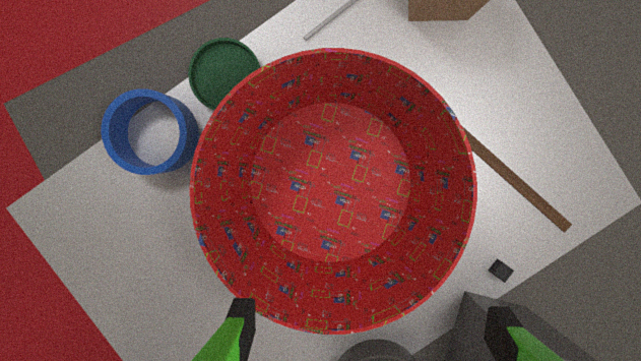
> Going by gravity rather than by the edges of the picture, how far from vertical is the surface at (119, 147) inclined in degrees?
1
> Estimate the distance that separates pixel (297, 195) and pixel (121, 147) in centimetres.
20.5
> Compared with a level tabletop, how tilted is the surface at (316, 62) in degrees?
80
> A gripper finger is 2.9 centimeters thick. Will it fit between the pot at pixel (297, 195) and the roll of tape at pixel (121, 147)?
Yes
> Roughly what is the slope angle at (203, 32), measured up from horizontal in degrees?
0
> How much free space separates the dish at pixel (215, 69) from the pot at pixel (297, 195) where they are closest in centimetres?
3.1
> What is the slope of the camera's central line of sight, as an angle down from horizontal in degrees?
86
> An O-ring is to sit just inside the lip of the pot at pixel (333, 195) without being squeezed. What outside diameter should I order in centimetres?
24.3
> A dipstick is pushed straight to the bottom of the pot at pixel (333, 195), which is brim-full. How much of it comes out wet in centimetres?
14.4
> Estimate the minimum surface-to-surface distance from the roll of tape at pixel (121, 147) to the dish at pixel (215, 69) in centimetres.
1.7
